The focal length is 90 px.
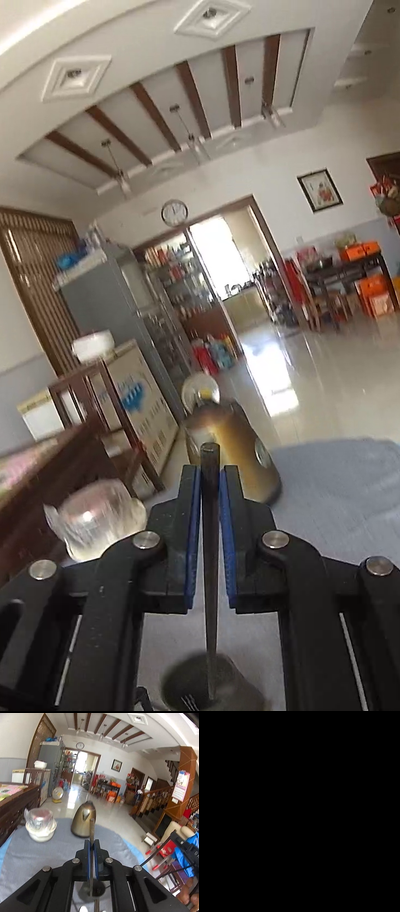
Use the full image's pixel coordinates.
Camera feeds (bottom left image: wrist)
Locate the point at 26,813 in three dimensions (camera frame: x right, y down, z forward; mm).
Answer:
(-355, -1, 361)

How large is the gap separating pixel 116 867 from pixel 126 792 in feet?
16.847

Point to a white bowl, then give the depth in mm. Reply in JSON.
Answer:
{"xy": [39, 835], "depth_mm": 380}

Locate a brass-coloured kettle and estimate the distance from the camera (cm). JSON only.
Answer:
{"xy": [84, 820], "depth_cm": 52.9}

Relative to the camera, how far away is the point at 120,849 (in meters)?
0.579

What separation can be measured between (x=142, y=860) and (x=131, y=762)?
4.890 meters

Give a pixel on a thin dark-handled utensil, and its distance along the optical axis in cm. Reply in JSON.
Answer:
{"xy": [92, 826], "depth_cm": 12.1}

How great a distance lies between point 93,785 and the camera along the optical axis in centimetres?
435.5

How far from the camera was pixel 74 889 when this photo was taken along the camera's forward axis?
0.263m

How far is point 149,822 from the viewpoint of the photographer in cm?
258.0

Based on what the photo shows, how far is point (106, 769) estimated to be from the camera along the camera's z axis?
4.211 metres

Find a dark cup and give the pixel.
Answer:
[84,895]

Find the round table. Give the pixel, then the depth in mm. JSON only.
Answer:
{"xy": [18, 860], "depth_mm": 258}

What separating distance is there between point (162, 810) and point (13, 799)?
3.724 m

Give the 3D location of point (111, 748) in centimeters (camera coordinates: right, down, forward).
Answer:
(66.3, -306.3, 376.3)

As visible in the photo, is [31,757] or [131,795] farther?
[131,795]

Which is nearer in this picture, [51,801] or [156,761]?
[51,801]

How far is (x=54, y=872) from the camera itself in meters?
0.061

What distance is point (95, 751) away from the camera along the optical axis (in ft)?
12.214

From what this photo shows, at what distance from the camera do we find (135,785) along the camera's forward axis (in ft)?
15.663

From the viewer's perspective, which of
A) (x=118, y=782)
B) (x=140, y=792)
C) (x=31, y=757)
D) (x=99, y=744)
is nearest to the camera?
(x=31, y=757)

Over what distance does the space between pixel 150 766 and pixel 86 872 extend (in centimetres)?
593.5
